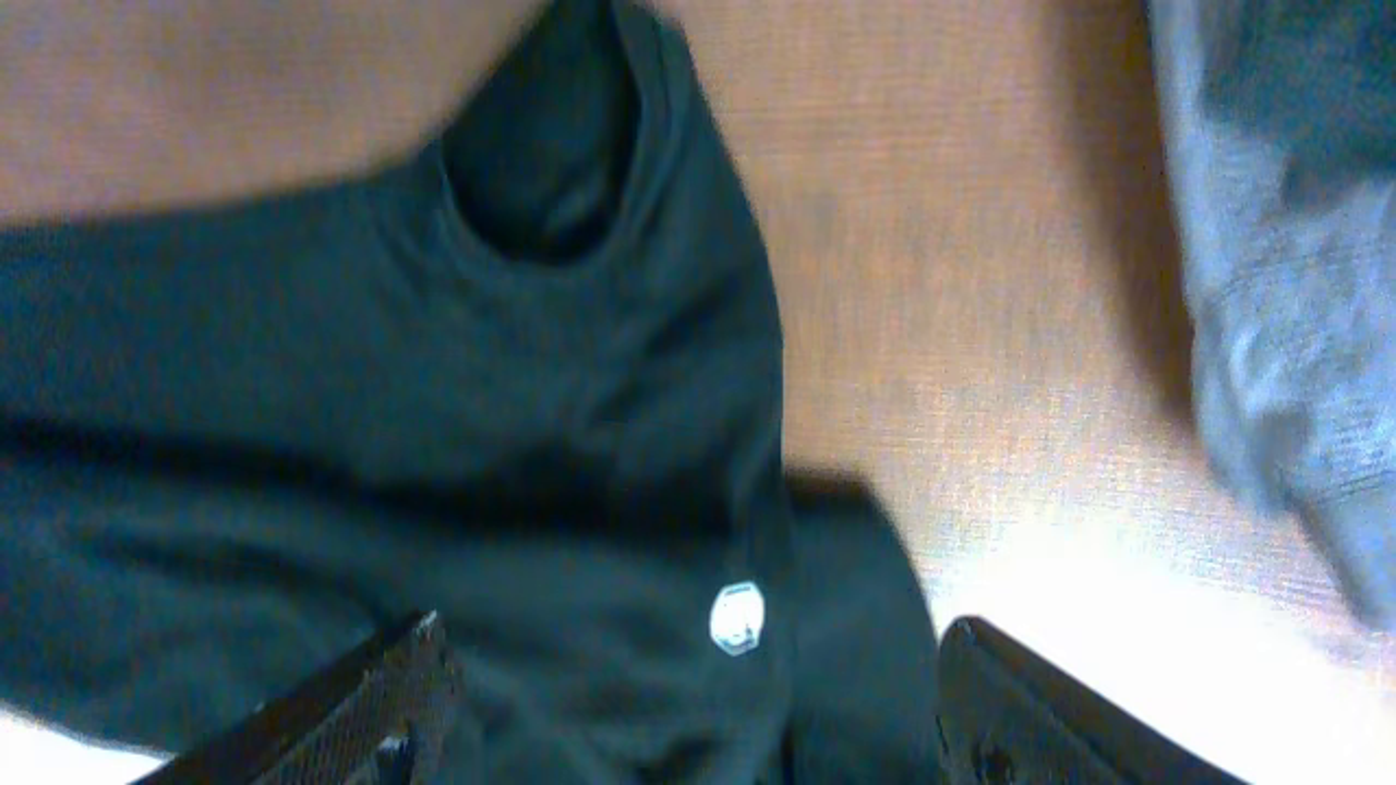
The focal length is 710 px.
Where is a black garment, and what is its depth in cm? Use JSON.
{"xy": [389, 393], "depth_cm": 31.6}
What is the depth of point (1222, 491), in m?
0.26
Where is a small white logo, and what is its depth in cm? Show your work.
Position in the image: (738, 607)
Endpoints: (737, 585), (737, 655)
Apparent size = 655 - 585 = 70 px
True size ≈ 2.9 cm
Depth = focal length × true size / apparent size = 710 × 2.9 / 70 = 29.4 cm
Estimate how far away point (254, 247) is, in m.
0.33
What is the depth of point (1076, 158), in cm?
25.8
